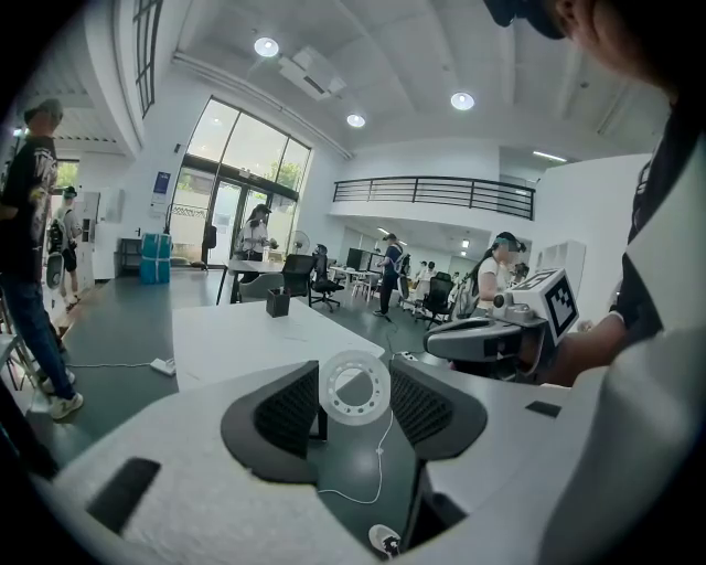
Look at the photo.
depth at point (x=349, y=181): 554.3 cm
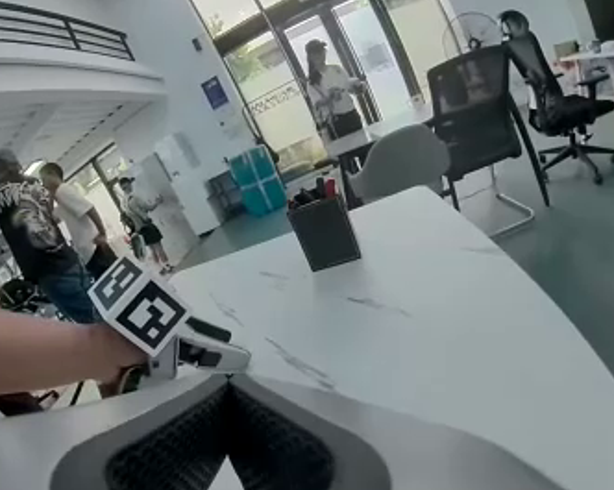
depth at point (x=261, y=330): 40.7 cm
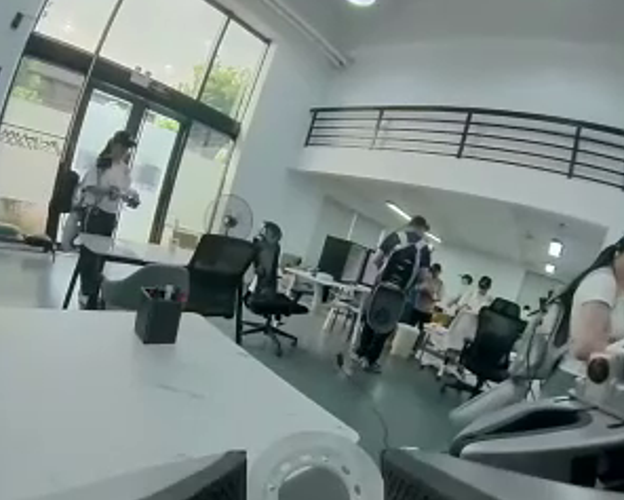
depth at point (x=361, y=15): 515.2 cm
